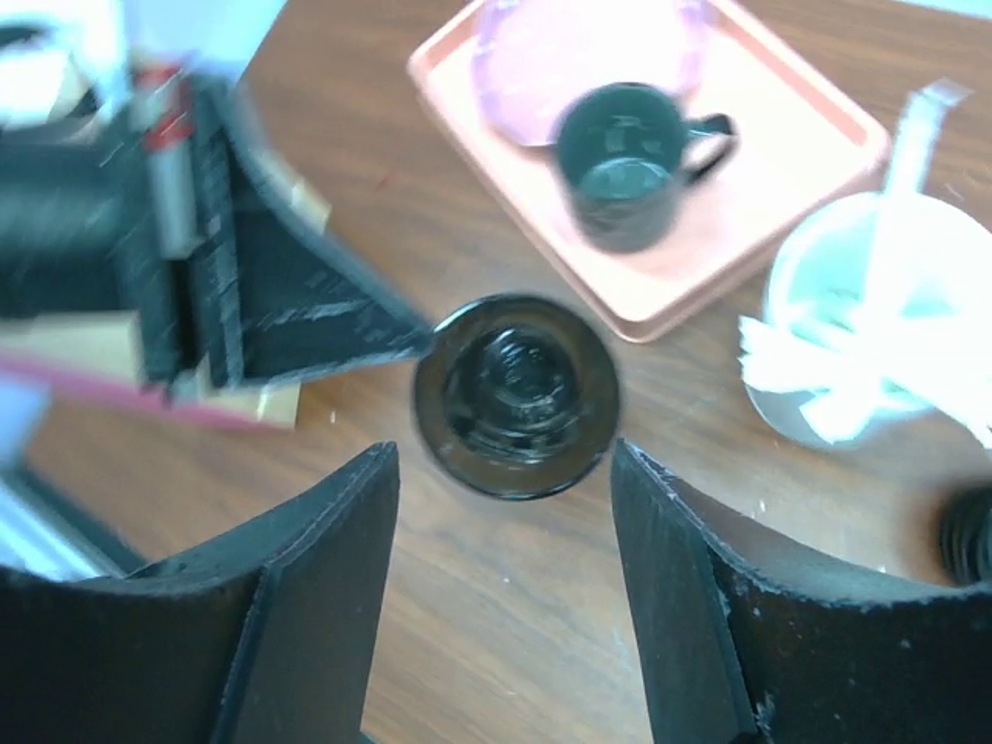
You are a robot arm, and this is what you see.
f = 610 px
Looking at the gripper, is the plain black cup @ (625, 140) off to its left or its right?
From what I can see, right.
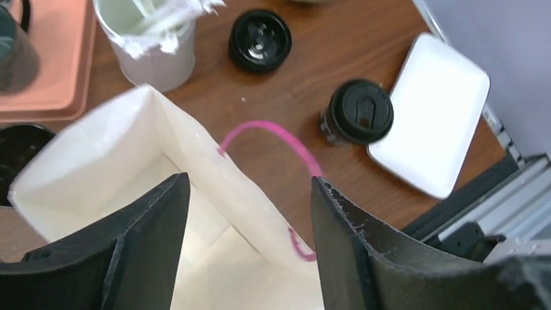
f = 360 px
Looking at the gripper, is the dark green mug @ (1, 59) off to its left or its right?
From what I can see, left.
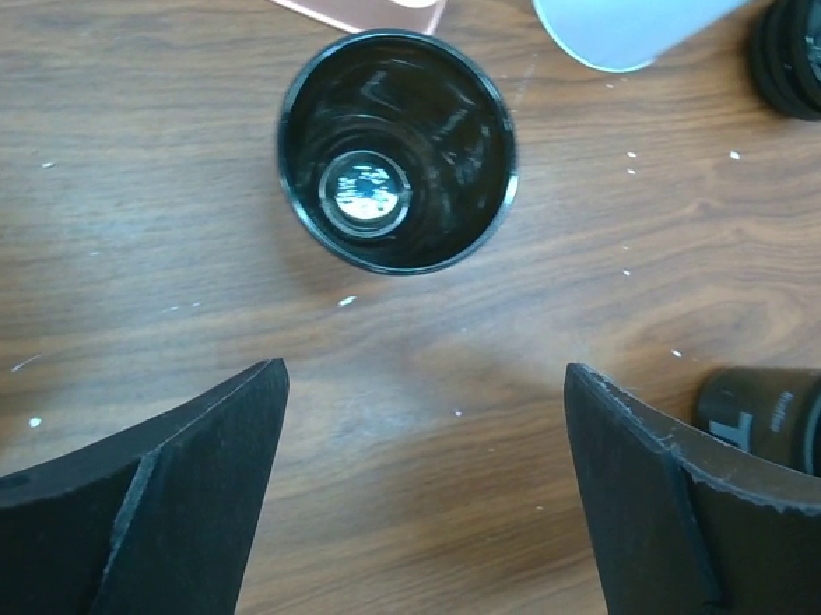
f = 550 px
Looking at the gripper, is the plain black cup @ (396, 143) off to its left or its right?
From what I can see, left.
